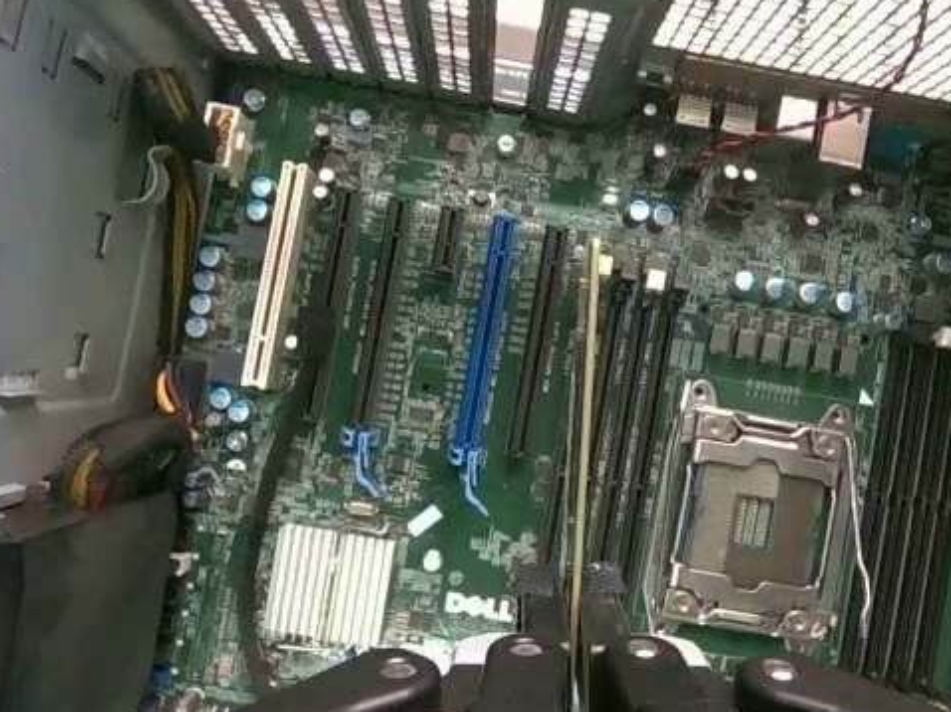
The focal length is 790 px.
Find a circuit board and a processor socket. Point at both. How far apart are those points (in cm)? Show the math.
Circuit board: at (388, 488), depth ≈ 30.6 cm
Processor socket: at (755, 488), depth ≈ 30.8 cm
Gap across the image ≈ 14.4 cm
Depth gap = 30.8 - 30.6 = 0.2 cm
Total distance = √(gap across the image² + depth gap²) = √(14.4² + 0.2²) = 14.4 cm
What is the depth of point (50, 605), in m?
0.20
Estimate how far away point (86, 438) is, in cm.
23.7
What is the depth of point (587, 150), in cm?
31.5
